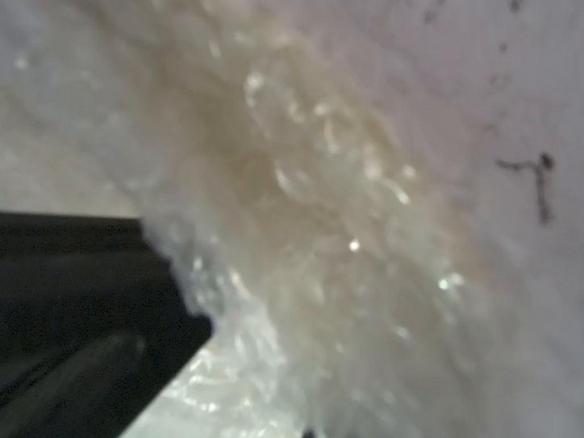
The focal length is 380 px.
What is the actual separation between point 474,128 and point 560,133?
1.2cm

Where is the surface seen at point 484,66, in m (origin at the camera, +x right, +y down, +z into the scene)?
(0.027, -0.020, 0.047)

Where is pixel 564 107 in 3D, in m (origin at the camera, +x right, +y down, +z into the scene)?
(0.035, -0.013, 0.043)

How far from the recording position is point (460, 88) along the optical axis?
52 mm

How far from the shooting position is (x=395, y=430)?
0.071 meters

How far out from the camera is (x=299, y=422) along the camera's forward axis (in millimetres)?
86

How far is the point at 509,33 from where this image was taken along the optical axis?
0.043 m

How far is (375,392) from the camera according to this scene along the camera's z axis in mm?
73

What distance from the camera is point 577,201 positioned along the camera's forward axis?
0.049 m

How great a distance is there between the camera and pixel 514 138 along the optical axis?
0.050 m

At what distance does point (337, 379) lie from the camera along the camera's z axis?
3.04 inches

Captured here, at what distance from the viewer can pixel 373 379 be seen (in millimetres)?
73

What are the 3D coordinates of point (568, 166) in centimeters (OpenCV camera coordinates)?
(3.8, -0.7, 4.7)
